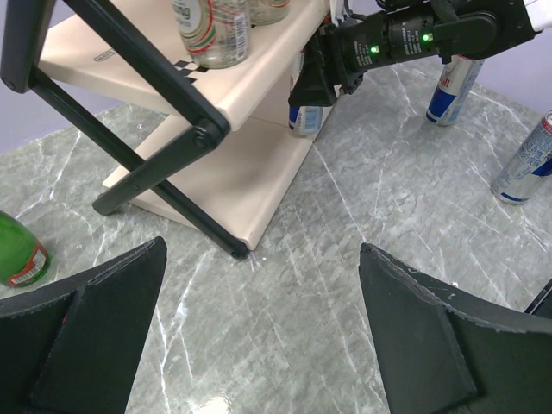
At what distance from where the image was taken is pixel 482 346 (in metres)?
0.060

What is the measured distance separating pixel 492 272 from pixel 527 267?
4.8 centimetres

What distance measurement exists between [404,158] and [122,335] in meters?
0.537

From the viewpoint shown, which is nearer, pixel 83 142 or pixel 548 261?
pixel 548 261

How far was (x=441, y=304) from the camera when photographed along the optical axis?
3.15 inches

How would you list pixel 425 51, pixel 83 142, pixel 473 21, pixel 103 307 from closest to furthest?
pixel 103 307
pixel 473 21
pixel 425 51
pixel 83 142

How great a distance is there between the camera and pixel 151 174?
0.338m

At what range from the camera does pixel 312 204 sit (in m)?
0.503

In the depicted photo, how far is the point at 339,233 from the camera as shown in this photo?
472 millimetres

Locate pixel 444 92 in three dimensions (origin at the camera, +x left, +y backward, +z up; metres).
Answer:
(-0.284, -0.560, 0.195)

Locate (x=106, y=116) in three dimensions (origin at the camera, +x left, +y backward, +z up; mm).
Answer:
(318, -634, 177)

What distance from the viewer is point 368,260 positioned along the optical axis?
0.441ft

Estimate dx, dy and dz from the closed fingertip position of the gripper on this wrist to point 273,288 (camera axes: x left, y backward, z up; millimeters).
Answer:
(-5, -274, -82)

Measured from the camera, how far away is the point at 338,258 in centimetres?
44.9

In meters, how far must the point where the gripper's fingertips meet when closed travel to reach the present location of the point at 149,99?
0.192

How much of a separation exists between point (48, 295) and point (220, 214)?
14.83 inches

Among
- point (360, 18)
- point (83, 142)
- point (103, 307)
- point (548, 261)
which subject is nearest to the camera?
point (103, 307)

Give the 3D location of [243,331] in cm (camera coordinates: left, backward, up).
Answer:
(3.6, -39.2, -14.2)

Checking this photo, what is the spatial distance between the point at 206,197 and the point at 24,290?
258 millimetres

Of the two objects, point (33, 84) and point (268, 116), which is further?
point (268, 116)

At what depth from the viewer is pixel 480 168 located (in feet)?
1.784

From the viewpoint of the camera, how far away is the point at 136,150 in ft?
1.731

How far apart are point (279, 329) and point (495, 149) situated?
477 mm

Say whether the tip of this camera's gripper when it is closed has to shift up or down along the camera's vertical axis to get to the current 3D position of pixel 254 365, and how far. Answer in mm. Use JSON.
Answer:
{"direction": "down", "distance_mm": 154}

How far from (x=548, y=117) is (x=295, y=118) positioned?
0.328 metres

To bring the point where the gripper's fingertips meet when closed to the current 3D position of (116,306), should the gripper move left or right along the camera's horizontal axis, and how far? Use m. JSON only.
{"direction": "left", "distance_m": 0.044}

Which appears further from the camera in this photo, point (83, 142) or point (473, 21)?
point (83, 142)
